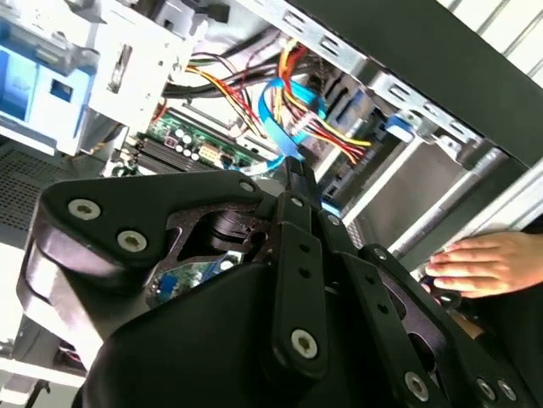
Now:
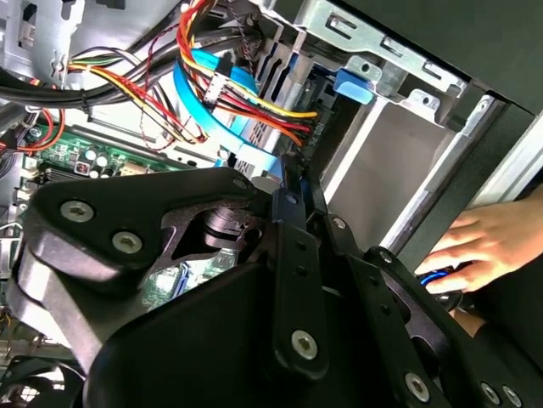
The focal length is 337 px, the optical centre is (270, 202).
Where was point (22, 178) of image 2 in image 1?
[124, 142]
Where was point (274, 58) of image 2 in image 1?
[341, 84]
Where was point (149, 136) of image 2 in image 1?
[227, 124]
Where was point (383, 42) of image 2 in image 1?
[425, 105]
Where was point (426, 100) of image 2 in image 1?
[450, 144]
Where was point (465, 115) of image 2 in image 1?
[477, 159]
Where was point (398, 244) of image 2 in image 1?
[410, 243]
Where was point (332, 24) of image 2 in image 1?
[392, 90]
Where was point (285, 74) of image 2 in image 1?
[350, 103]
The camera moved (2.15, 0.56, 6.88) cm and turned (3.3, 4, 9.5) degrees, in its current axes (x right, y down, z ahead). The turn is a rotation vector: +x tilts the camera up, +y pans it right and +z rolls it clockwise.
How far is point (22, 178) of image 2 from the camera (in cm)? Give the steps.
In image 1: (124, 142)
Lens distortion: small
Corrected for the turn = (124, 142) rotated by (-3.3, -4, -9.5) degrees = (90, 188)
Disparity in x = 90 - 22 = 68 px
Pixels from centre = 90 - 270 = -180 px
Depth = (focal length * move right - pixels from centre * move ahead) / disparity = (337 * 2.15 - (-180) * 6.88) / 68 = (724.55 - (-1238.4)) / 68 = 1962.95 / 68 = 28.9 cm
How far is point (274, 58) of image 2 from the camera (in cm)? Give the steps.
In image 1: (341, 84)
Lens distortion: small
Corrected for the turn = (341, 84) rotated by (-3.3, -4, -9.5) degrees = (298, 99)
Disparity in y = 99 - 58 = 41 px
Pixels from centre = 99 - 202 = -103 px
Depth = (focal length * move down - pixels from centre * move ahead) / disparity = (337 * 0.56 - (-103) * 6.88) / 41 = (188.72 - (-708.64)) / 41 = 897.36 / 41 = 21.9 cm
